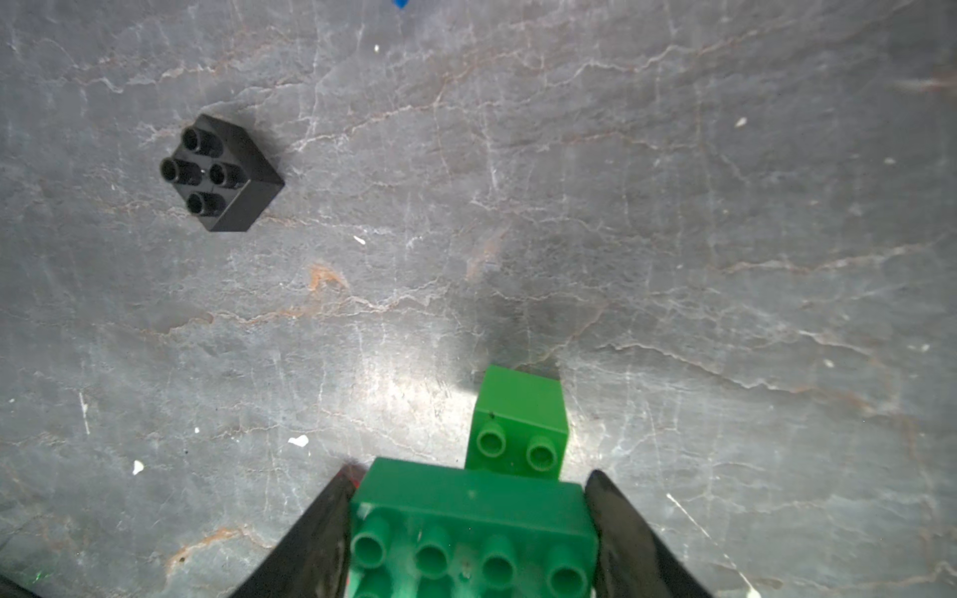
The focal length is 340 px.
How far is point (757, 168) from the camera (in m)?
0.12
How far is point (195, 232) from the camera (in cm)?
16.5
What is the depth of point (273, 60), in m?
0.14
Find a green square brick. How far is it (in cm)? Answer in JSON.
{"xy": [520, 422], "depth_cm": 11.0}
